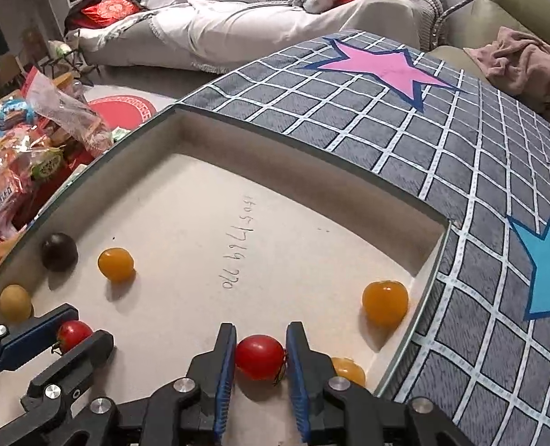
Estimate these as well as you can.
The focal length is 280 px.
Which lies at a shorter distance from the camera: the shallow white tray located at 312,165 or the spot at 191,390?
A. the spot at 191,390
B. the shallow white tray located at 312,165
Answer: A
Which lies at a shorter distance from the camera: the spot at 93,278 or the grid cloth located at 493,180?
A. the grid cloth located at 493,180
B. the spot at 93,278
Answer: B
Which lies at a shorter distance from the camera: the spot at 151,414 or the spot at 196,61?
A. the spot at 151,414
B. the spot at 196,61
Answer: A
